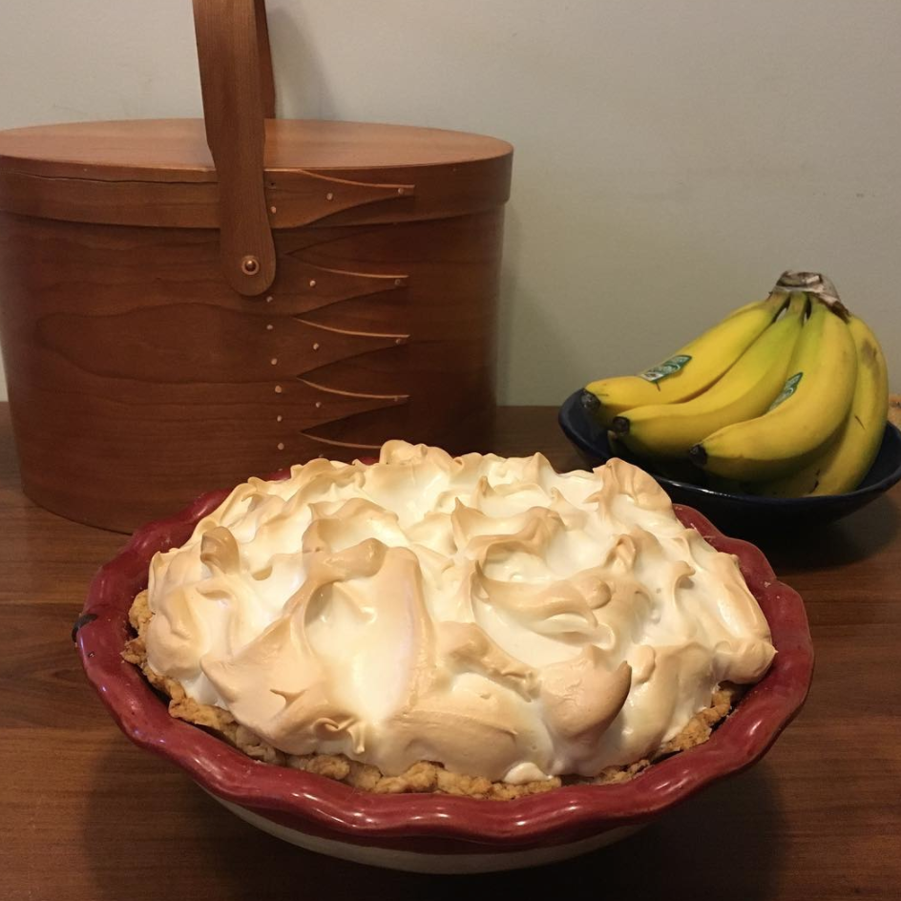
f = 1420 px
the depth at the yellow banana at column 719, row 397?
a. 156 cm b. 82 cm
b
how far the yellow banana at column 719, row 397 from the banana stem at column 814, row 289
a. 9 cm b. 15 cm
a
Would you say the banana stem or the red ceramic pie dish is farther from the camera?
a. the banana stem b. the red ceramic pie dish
a
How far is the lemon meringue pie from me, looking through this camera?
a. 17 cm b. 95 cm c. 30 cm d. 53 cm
d
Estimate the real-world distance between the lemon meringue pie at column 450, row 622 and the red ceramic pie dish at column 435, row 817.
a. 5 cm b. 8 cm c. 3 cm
b
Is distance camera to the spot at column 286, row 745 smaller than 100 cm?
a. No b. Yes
b
